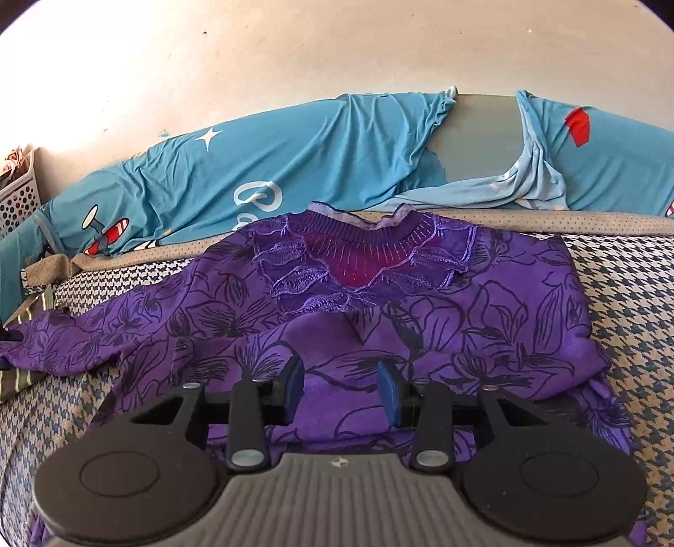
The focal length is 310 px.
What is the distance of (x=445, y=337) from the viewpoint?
0.783 feet

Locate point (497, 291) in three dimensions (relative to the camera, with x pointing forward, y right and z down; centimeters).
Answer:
(25.4, 14.1, 0.0)

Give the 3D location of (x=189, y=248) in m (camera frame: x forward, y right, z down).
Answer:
(0.440, -0.226, -0.066)

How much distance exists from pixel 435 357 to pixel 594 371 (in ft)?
0.42

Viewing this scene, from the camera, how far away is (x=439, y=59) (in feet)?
1.17

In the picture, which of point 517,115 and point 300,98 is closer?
point 517,115

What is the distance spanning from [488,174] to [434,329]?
0.808ft

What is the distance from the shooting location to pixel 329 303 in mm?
295

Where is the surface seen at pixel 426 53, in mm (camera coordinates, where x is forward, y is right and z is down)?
(353, 130, -353)

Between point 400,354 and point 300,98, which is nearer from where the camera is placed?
point 400,354

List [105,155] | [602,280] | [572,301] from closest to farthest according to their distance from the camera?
[572,301], [602,280], [105,155]

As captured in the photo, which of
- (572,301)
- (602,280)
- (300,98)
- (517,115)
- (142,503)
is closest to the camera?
(142,503)

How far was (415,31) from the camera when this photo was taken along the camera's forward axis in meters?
0.33

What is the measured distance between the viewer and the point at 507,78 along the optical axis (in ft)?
1.15

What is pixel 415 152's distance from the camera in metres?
0.35

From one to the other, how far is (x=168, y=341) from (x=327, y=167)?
0.29 m

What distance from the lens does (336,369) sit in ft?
0.74

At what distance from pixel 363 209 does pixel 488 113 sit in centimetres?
21.9

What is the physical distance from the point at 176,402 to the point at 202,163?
17.09 inches

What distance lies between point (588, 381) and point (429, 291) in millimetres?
159

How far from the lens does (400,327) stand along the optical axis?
9.94 inches

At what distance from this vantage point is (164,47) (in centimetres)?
36.3

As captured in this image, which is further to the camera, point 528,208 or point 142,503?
point 528,208
